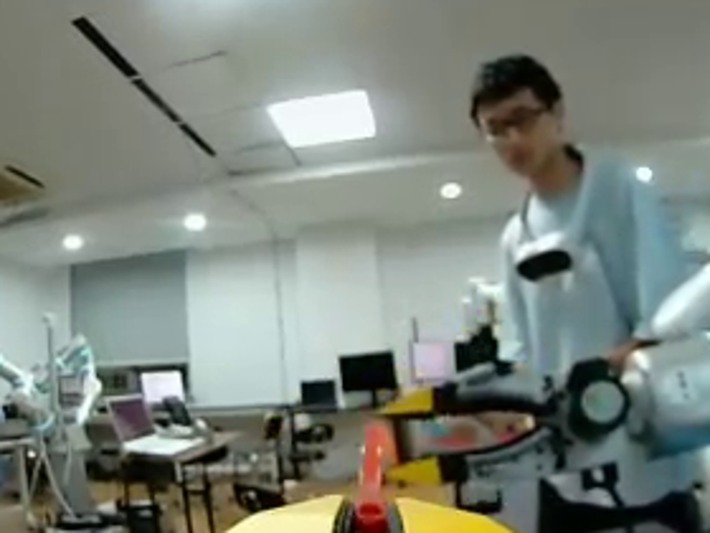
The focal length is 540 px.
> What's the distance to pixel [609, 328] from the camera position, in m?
0.797 meters
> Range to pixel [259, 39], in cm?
241.2 centimeters
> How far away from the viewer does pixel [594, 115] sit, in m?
3.446 meters
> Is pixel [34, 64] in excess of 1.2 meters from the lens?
Yes
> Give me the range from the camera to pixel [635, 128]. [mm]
3656 millimeters
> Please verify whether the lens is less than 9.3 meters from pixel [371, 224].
Yes
